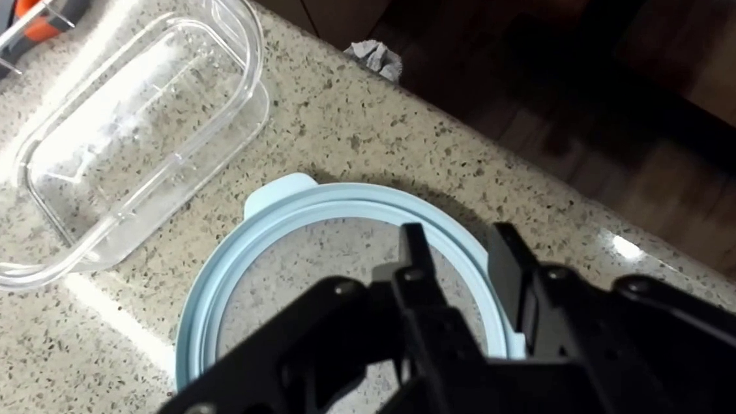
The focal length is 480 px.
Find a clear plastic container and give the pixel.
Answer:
[142,132]

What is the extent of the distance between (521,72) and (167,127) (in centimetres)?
105.3

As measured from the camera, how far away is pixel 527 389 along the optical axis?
87 millimetres

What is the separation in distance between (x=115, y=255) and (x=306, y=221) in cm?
11.8

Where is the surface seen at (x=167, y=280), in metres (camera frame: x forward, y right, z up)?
(0.287, -0.120, -0.044)

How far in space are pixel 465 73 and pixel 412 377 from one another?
118.8cm

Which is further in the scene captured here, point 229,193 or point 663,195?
point 663,195

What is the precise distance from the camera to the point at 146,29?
0.323 m

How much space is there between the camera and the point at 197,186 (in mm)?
292

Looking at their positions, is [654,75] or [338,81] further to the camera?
[654,75]

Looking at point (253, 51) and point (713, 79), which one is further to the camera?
point (713, 79)

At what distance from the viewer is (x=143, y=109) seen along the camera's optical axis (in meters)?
0.311

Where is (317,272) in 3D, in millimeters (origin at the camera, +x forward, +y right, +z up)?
(275, -29, -38)

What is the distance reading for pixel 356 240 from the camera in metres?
0.275

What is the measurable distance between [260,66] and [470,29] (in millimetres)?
1091

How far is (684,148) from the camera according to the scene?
3.600 ft

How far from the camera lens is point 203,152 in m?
0.298

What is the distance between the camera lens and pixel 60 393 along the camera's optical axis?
0.284 m
